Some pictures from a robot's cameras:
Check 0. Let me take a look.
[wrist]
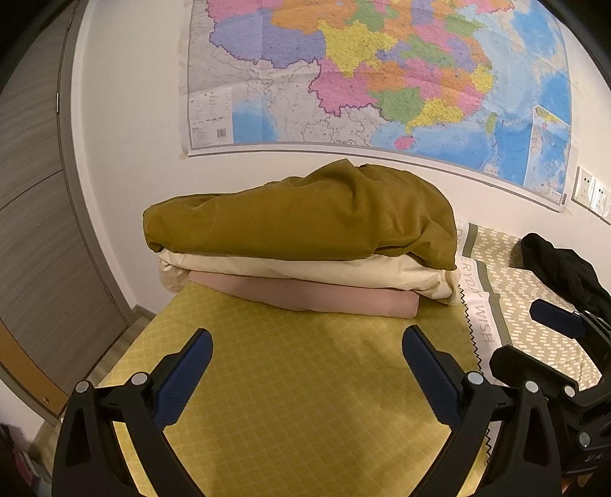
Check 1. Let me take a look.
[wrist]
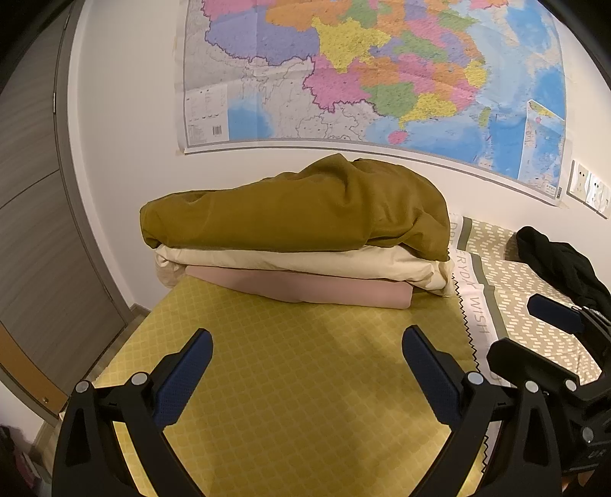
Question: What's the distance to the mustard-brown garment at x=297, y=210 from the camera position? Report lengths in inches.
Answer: 9.4

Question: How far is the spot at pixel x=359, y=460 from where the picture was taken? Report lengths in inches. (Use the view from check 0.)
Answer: 5.3

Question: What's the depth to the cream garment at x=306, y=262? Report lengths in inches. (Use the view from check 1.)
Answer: 9.9

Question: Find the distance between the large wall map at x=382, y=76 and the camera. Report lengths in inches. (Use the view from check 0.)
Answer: 11.9

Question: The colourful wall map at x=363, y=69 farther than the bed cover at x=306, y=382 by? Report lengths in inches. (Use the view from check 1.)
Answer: 4.4

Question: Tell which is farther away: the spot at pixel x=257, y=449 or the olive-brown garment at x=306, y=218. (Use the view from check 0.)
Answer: olive-brown garment at x=306, y=218

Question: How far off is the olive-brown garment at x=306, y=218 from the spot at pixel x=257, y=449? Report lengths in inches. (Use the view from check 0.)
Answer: 8.6

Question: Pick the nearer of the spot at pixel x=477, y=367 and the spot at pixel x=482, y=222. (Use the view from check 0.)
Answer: spot at pixel x=477, y=367

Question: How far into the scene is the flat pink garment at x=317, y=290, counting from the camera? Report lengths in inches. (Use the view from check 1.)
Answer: 10.4

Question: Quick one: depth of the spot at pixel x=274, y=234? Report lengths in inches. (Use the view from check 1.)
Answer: 9.6

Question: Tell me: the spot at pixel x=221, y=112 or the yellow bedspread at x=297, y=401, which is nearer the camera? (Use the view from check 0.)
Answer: yellow bedspread at x=297, y=401

